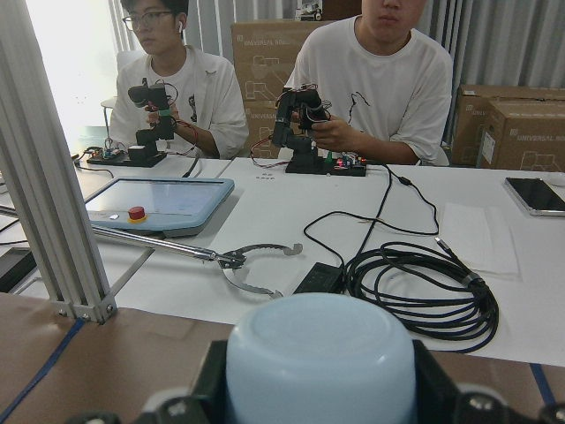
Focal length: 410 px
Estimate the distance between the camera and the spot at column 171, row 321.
46.5 cm
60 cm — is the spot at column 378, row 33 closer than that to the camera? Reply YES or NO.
NO
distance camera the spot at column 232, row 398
12.2 cm
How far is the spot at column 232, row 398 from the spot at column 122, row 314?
39.7 cm
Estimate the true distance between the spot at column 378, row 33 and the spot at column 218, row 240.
78.4 cm
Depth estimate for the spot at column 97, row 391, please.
38.8 cm
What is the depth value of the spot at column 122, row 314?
47.4 cm
